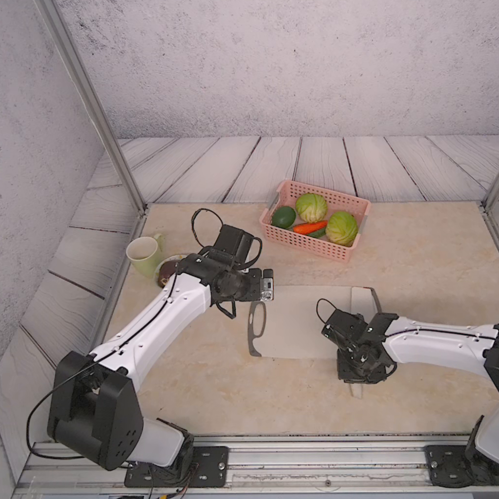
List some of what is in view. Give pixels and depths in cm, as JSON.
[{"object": "pink plastic basket", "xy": [289, 192], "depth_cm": 122.1}, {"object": "green avocado", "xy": [283, 216], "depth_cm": 114.4}, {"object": "aluminium mounting rail", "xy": [301, 472], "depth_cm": 74.2}, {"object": "orange carrot", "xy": [303, 229], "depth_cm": 112.9}]
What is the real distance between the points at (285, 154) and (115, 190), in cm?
53.5
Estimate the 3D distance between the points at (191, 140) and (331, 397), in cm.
79.4
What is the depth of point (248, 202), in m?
1.267
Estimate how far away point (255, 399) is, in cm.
83.6
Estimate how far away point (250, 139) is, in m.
1.087
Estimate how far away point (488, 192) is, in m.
1.231
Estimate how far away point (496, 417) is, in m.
0.566
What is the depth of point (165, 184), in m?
1.218
